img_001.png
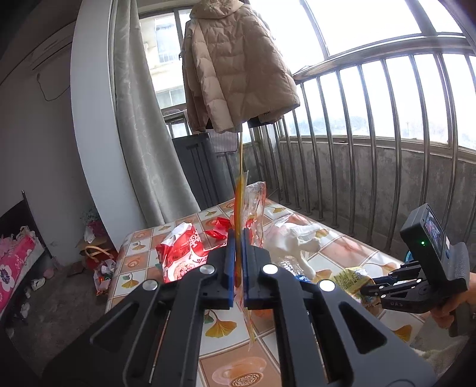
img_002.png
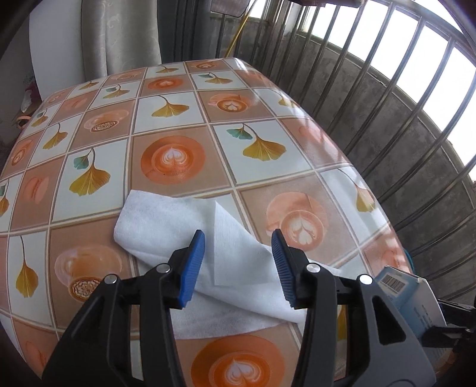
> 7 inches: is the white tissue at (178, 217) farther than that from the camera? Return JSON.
{"value": false}
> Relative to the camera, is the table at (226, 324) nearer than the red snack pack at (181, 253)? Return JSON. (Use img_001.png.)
{"value": true}
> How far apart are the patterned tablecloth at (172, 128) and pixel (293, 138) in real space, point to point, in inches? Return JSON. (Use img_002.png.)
{"value_in": 6}
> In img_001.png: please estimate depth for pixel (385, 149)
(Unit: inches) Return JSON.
{"value_in": 29}
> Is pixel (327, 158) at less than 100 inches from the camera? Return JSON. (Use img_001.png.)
{"value": true}
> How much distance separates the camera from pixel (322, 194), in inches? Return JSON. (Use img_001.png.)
{"value_in": 49}
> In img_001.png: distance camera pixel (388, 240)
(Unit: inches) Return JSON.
{"value_in": 29}
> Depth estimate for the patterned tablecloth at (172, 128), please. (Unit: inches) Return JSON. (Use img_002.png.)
{"value_in": 8}
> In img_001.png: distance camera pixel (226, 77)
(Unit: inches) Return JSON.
{"value_in": 36}
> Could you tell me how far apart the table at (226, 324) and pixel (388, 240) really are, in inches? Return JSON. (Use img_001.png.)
{"value_in": 39}
